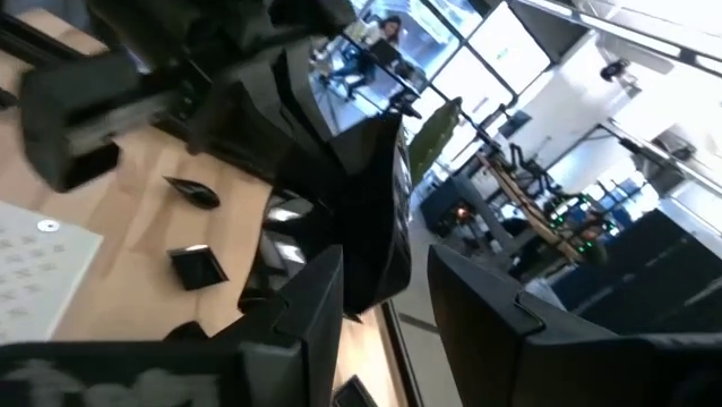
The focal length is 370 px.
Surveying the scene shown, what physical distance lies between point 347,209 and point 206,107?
0.263 ft

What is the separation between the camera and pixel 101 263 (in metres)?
0.406

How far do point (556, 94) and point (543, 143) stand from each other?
0.689 metres

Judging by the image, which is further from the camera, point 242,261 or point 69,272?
point 242,261

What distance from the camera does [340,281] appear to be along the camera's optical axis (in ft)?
0.290

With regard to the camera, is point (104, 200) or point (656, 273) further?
point (656, 273)

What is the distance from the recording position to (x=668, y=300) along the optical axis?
4.038 m

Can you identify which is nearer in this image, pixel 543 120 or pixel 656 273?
pixel 656 273

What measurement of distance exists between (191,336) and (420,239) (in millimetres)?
3290

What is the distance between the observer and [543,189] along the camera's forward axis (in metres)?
4.183

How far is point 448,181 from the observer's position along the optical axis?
4.032 meters

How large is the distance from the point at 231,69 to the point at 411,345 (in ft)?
7.613

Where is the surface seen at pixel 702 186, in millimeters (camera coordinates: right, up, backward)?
(3836, 190, -4098)

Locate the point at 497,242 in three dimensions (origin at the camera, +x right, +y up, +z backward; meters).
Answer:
(1.401, -0.394, -3.778)

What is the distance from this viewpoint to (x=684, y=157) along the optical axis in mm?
4242

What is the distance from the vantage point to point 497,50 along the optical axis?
494.2 centimetres

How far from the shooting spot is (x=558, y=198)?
3957 millimetres

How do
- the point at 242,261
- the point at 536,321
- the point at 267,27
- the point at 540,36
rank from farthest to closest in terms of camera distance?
the point at 540,36, the point at 242,261, the point at 267,27, the point at 536,321

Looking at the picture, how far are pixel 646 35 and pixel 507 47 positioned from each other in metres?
1.956

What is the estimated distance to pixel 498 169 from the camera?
13.548 ft

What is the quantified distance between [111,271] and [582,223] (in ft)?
12.721

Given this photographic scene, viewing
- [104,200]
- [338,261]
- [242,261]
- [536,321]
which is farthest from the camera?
[242,261]

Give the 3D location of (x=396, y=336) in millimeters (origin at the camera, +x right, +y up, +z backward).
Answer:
(64, -237, -661)
